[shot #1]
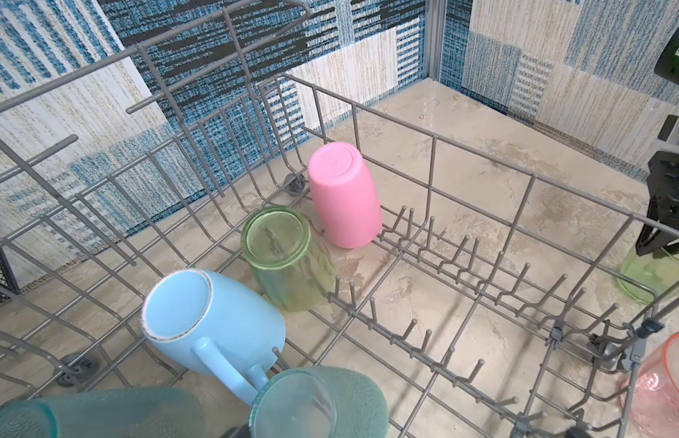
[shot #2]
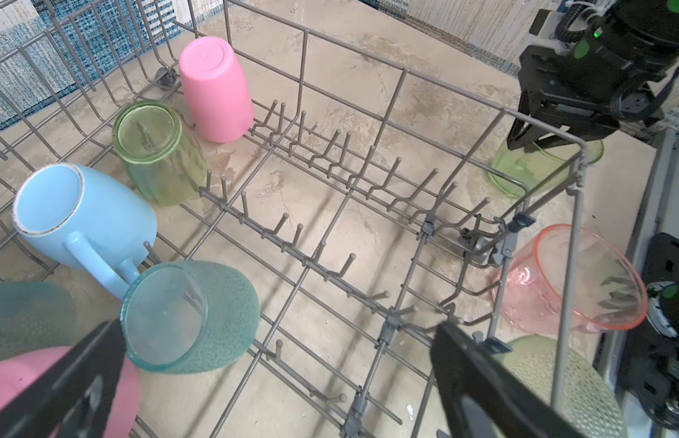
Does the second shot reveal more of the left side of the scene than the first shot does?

No.

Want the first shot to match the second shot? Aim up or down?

Down.

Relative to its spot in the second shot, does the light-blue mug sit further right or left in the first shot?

Right.

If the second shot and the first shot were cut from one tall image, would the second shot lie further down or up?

Down.

